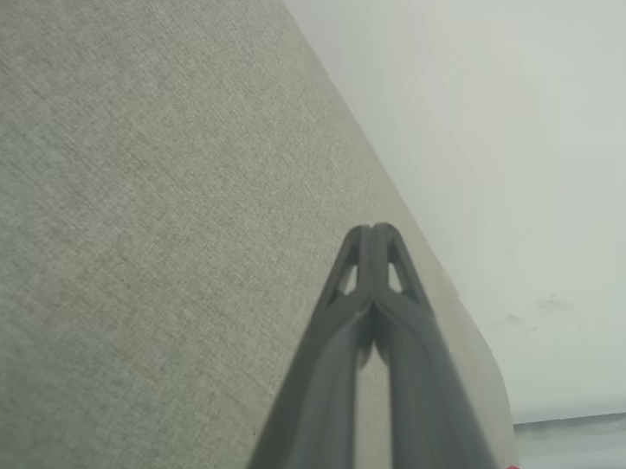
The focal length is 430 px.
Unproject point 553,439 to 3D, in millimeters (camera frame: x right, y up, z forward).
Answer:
(688, -597, 1155)

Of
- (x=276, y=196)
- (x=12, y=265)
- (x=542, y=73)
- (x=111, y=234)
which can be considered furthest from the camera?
(x=542, y=73)

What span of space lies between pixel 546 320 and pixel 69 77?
958mm

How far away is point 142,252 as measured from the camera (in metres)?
0.191

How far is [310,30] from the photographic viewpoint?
0.589 meters

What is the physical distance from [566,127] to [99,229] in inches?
25.09

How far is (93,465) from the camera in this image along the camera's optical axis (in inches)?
6.31

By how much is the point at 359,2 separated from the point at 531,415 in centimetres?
117.7

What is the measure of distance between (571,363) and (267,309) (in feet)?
3.337

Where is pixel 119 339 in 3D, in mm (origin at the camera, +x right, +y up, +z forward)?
(-71, -39, 175)

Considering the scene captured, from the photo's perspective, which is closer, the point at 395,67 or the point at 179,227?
the point at 179,227

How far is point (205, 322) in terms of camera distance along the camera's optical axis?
0.207m

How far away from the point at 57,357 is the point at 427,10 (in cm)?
55.5

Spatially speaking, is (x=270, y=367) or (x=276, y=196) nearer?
(x=270, y=367)

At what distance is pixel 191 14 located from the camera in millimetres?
259

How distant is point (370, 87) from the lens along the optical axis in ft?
2.039

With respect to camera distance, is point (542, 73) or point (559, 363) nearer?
point (542, 73)

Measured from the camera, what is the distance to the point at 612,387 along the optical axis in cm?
99.7

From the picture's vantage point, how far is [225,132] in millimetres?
251

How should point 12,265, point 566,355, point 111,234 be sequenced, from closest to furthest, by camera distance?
1. point 12,265
2. point 111,234
3. point 566,355

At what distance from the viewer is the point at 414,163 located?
27.20 inches

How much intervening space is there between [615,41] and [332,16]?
386mm

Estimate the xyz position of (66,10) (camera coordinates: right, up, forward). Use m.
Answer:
(-0.103, 0.095, 0.191)
